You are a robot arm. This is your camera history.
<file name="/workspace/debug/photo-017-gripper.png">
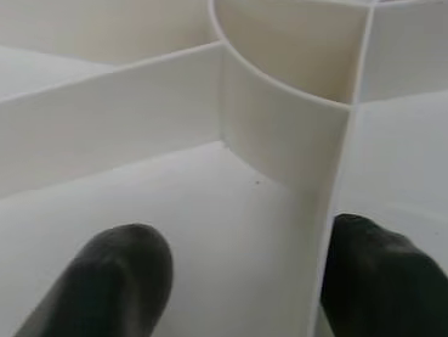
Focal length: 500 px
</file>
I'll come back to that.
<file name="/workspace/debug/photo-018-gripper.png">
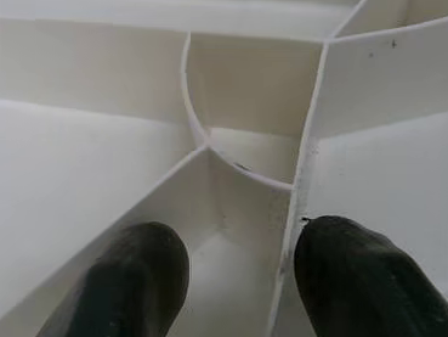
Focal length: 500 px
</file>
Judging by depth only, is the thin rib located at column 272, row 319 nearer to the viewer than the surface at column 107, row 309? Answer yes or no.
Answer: no
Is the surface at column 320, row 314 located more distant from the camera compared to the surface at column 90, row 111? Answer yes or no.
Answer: no
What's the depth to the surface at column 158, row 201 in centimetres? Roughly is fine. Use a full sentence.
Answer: The estimated depth of the surface at column 158, row 201 from the camera is 11 centimetres.
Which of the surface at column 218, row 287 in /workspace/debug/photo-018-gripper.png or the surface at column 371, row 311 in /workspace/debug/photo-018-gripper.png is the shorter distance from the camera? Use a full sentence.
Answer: From the camera's viewpoint, the closer of the surface at column 218, row 287 in /workspace/debug/photo-018-gripper.png and the surface at column 371, row 311 in /workspace/debug/photo-018-gripper.png is the surface at column 371, row 311 in /workspace/debug/photo-018-gripper.png.
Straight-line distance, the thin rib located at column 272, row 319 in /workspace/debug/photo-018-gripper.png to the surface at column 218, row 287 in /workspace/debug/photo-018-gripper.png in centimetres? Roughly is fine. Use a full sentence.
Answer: A straight line from the thin rib located at column 272, row 319 in /workspace/debug/photo-018-gripper.png to the surface at column 218, row 287 in /workspace/debug/photo-018-gripper.png would be 2 centimetres long.
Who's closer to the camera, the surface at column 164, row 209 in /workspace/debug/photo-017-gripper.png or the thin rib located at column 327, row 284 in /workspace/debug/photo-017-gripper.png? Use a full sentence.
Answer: In the comparison between the surface at column 164, row 209 in /workspace/debug/photo-017-gripper.png and the thin rib located at column 327, row 284 in /workspace/debug/photo-017-gripper.png, the closer to the camera is the thin rib located at column 327, row 284 in /workspace/debug/photo-017-gripper.png.
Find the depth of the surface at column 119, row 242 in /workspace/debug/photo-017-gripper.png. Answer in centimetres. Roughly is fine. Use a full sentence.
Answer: The z-distance from the camera to the surface at column 119, row 242 in /workspace/debug/photo-017-gripper.png is 8 centimetres.
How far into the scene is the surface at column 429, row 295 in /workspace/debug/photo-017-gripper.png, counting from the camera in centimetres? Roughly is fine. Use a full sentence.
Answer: Seen from the camera, the surface at column 429, row 295 in /workspace/debug/photo-017-gripper.png lies at a depth of 7 centimetres.
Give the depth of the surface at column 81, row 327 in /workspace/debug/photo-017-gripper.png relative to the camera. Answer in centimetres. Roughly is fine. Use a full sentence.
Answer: Relative to the camera, the surface at column 81, row 327 in /workspace/debug/photo-017-gripper.png sits at a depth of 6 centimetres.
